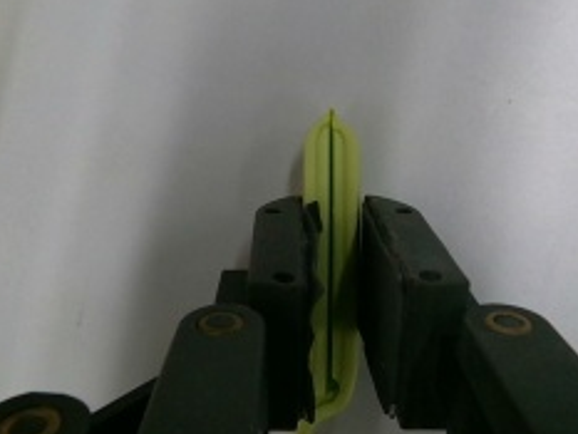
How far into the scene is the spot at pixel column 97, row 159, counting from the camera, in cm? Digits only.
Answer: 12.6
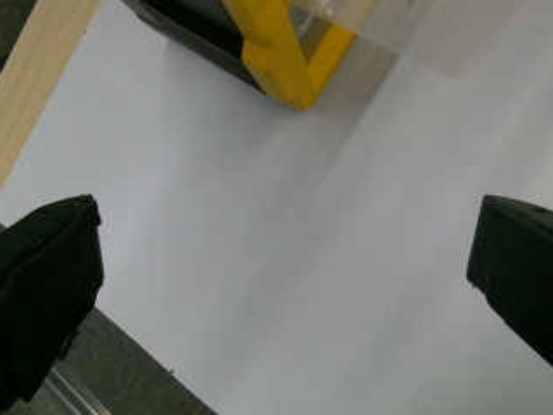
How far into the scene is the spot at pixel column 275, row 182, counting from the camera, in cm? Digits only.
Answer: 28.9
